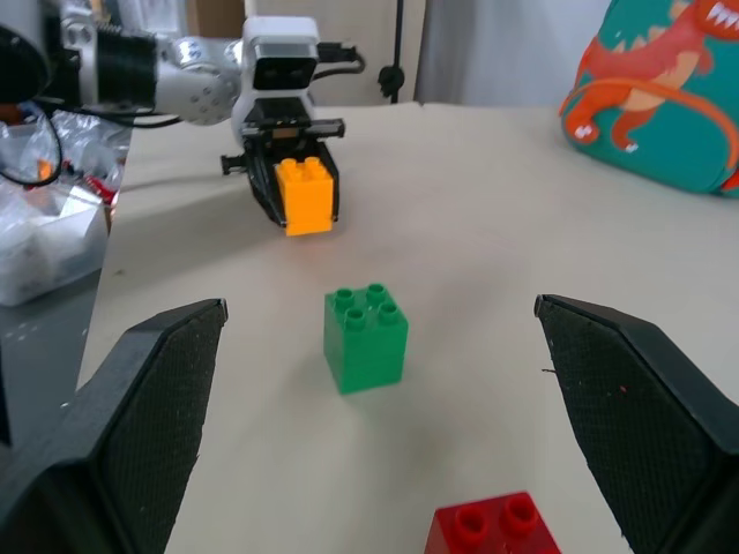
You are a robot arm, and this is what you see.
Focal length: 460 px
How far is the surface at (616, 50) from me, looking through this camera in m? Answer in JSON.

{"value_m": 0.538}

Tell me the distance from the viewpoint to the surface at (692, 24). In m, please. Answer in JSON.

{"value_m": 0.479}

Estimate the camera's range to the surface at (300, 443). In m, please. Answer in JSON.

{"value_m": 0.192}

Looking at this photo, would you say the surface at (364, 529) is nearer to the camera than the surface at (465, 388)? Answer in JSON.

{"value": true}

Which is the more faraway one, the surface at (204, 323) or the surface at (269, 209)? Answer in JSON.

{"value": "surface at (269, 209)"}

